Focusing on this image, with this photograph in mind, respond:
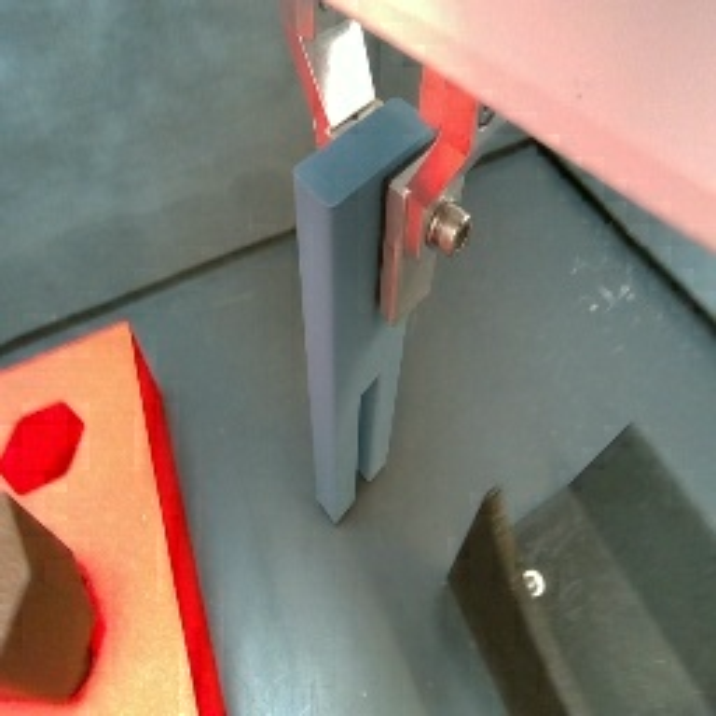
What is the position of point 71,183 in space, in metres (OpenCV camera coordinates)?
(-0.177, -0.085, 0.276)

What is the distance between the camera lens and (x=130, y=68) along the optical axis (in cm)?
27.8

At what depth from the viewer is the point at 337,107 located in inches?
5.22

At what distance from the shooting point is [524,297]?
30.6 centimetres

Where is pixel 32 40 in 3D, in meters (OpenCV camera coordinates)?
(-0.190, -0.144, 0.260)

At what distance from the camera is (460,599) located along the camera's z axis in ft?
0.685

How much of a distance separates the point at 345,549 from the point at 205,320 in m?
0.150

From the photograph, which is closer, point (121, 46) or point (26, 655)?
point (26, 655)

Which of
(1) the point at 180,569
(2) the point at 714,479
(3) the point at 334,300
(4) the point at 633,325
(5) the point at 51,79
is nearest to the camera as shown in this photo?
(3) the point at 334,300

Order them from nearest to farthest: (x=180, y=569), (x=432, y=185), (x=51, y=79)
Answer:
(x=432, y=185), (x=180, y=569), (x=51, y=79)

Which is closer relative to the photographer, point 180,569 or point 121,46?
point 180,569

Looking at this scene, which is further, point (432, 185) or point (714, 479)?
point (714, 479)

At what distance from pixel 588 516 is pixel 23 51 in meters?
0.377

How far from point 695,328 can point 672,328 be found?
15 mm

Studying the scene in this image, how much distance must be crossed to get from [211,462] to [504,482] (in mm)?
164

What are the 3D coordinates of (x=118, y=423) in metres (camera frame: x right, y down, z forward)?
(-0.106, 0.022, 0.200)

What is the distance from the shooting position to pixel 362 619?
21.0 cm

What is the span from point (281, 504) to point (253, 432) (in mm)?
39

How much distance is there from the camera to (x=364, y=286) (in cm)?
14.4

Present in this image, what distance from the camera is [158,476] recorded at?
0.635 ft

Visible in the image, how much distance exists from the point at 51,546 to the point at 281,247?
219 millimetres

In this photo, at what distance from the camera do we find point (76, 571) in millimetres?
154

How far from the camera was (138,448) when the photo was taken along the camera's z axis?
0.194 m
